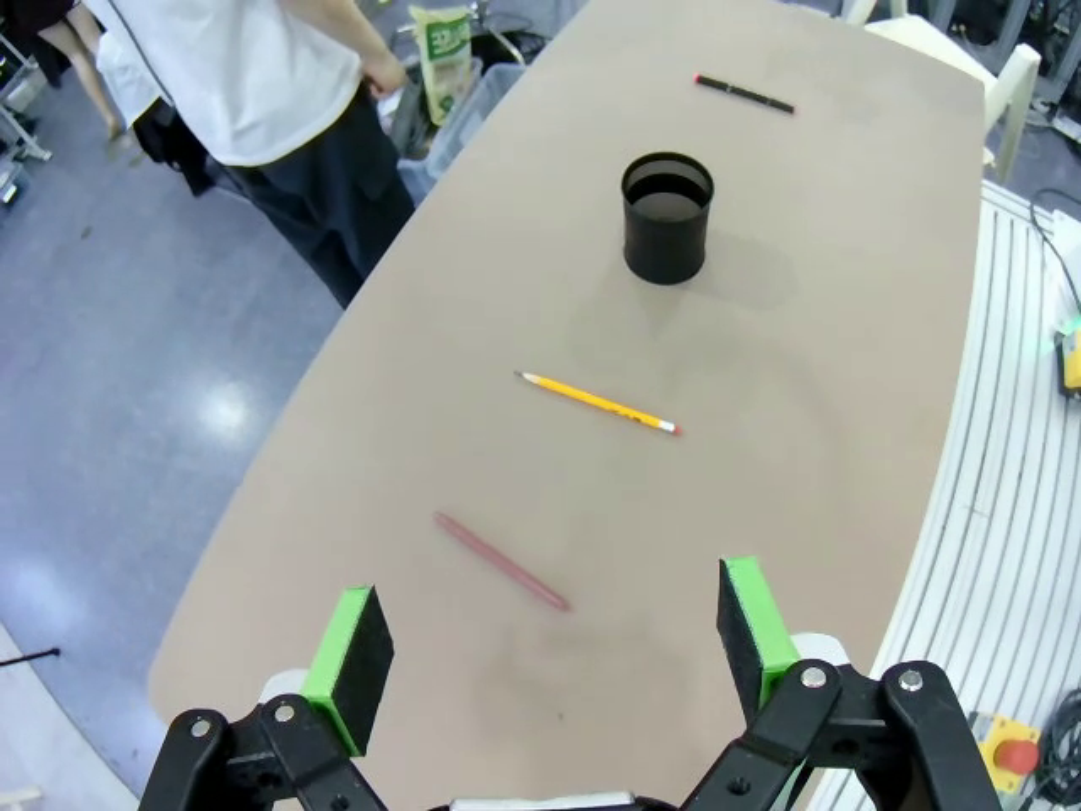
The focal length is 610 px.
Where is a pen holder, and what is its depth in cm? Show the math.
Pixel: (666, 186)
Opposite edges: (625, 218), (706, 218)
Size in the image = 706 − 625 = 81 px
Actual size ≈ 7.1 cm
Depth = focal length × actual size ÷ size in the image = 610 × 7.1 ÷ 81 = 53.5 cm
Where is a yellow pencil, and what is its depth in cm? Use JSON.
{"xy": [549, 384], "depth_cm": 56.0}
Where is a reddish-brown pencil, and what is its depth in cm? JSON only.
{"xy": [485, 549], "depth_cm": 51.4}
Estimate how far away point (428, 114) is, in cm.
180.8
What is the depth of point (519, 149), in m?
0.675
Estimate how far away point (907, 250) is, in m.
0.560
